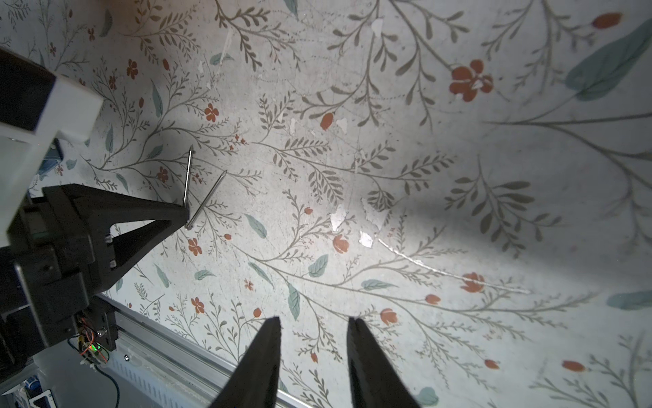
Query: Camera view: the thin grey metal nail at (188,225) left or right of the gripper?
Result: left
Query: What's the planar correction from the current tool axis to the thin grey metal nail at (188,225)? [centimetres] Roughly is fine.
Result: left by 13, down by 4
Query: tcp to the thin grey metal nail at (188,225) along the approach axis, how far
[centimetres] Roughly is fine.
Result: 13
